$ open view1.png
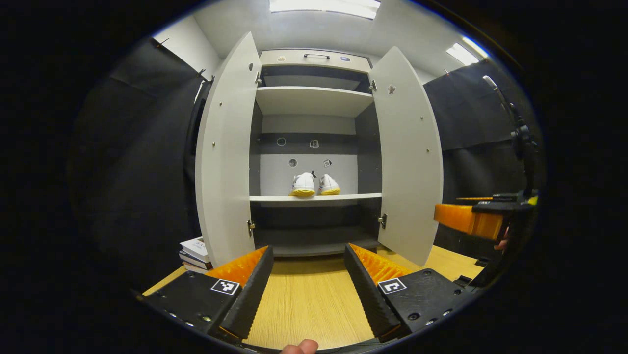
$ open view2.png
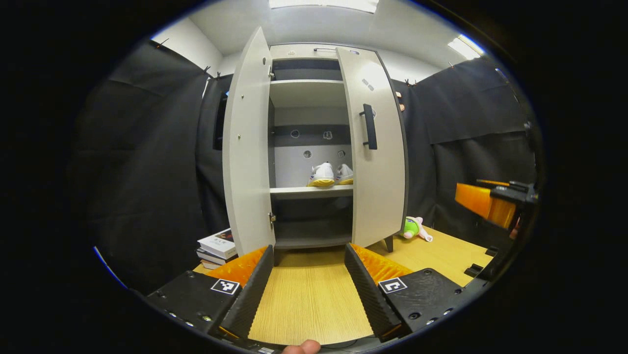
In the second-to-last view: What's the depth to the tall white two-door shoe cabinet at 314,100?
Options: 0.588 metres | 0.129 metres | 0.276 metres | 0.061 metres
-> 0.588 metres
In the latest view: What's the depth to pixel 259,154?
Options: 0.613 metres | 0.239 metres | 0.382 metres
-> 0.382 metres
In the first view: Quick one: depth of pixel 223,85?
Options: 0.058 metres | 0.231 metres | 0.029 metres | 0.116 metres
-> 0.231 metres
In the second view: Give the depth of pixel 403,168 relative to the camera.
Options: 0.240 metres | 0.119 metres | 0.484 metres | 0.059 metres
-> 0.484 metres
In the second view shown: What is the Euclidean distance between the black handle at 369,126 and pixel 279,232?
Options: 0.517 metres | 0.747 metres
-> 0.517 metres
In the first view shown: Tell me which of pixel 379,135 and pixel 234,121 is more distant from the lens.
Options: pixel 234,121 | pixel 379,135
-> pixel 379,135
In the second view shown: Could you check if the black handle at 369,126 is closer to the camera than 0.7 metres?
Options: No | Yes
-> Yes
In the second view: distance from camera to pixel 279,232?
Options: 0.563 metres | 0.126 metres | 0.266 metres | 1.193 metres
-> 0.563 metres
